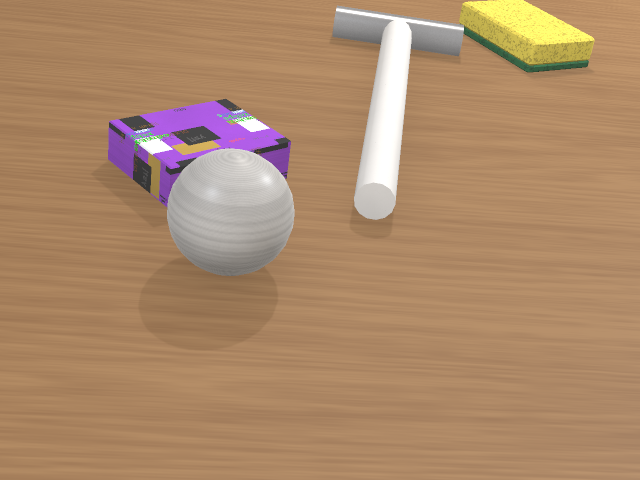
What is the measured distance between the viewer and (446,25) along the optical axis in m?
0.893

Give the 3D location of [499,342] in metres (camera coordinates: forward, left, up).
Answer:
(0.538, -0.092, -0.052)

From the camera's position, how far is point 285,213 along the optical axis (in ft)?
1.760

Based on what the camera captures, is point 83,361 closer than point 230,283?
Yes

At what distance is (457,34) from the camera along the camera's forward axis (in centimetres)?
89.0

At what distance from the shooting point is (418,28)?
2.924 ft

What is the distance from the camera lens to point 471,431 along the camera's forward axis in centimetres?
47.4

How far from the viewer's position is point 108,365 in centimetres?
48.3

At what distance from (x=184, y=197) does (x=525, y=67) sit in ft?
1.494

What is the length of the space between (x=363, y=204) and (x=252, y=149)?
7.5cm

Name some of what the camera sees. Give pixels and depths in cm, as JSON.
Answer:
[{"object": "box", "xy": [187, 138], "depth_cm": 63.7}, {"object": "ball", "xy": [230, 212], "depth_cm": 51.9}]

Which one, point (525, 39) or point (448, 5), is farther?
point (448, 5)

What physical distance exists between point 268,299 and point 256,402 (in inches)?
3.32

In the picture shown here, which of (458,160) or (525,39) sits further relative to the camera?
(525,39)

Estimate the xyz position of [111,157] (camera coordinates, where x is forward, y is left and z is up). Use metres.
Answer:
(0.655, 0.130, 0.051)

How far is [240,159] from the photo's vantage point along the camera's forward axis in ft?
1.749

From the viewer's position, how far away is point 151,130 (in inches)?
25.22

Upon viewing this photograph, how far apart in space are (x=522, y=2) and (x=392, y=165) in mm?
398
